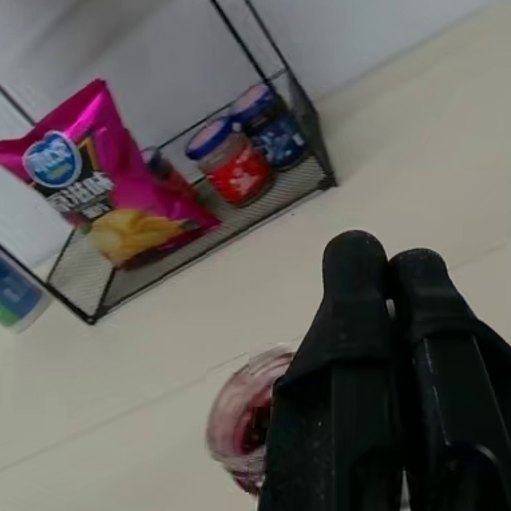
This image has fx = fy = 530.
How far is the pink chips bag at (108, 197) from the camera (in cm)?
49.6
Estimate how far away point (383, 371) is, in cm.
6.4
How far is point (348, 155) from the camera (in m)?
0.518
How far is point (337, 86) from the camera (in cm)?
66.3
